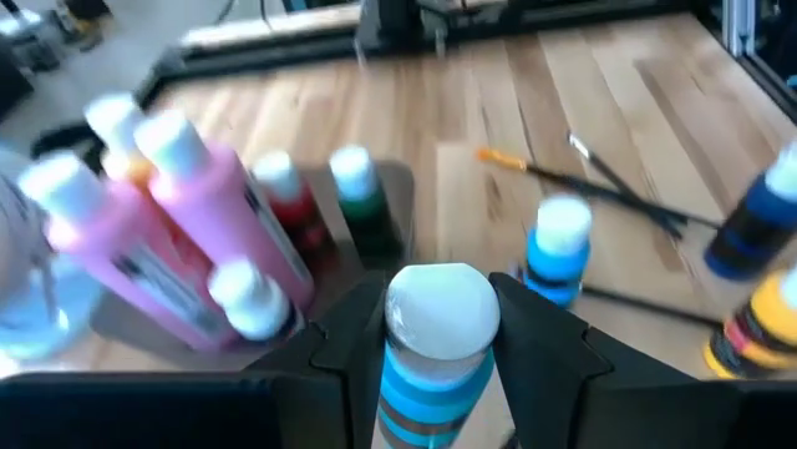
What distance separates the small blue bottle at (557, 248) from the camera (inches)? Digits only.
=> 8.3
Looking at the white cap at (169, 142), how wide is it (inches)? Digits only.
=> 1.4
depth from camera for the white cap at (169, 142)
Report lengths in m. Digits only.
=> 0.196
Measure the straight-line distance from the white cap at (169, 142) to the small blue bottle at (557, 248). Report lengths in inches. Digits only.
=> 8.0
